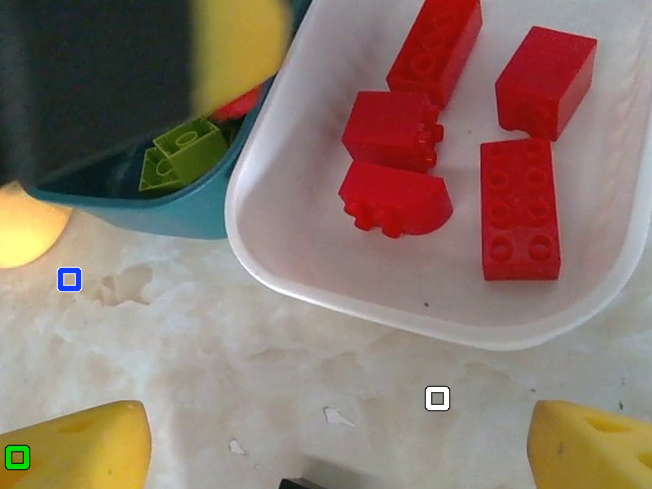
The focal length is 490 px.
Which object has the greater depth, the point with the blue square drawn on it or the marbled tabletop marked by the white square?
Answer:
the point with the blue square drawn on it
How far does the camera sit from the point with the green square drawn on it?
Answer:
2.8 inches
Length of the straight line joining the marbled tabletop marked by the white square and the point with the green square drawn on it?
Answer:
6.9 inches
